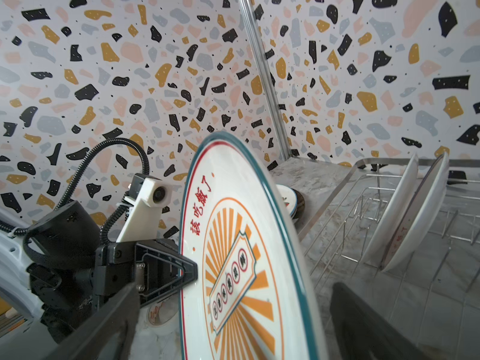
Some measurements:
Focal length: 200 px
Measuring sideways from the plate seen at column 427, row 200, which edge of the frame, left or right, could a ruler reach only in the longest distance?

left

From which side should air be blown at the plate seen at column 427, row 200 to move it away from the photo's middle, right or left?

left

